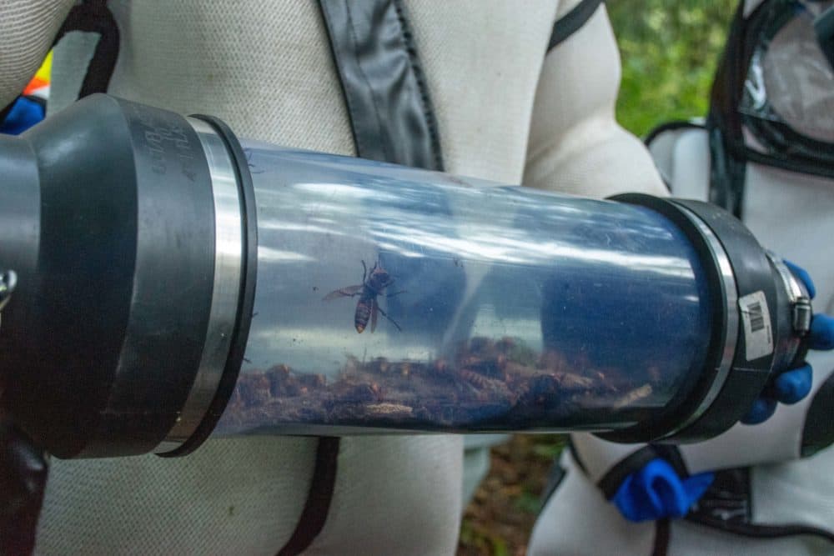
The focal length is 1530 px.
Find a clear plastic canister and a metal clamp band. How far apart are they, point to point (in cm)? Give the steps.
Clear plastic canister: at (457, 304), depth ≈ 87.1 cm
Metal clamp band: at (220, 288), depth ≈ 79.2 cm
Difference in the image plane ≈ 12.5 cm
Depth difference = 87.1 - 79.2 = 7.9 cm
Straight-line distance = √(difference in the image plane² + depth difference²) = √(12.5² + 7.9²) = 14.8 cm
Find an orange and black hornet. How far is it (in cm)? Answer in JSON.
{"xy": [368, 296], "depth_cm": 84.4}
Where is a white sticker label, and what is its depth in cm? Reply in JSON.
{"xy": [756, 325], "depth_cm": 96.3}
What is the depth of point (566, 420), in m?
0.939
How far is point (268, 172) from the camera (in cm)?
85.5
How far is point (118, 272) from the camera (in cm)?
76.8
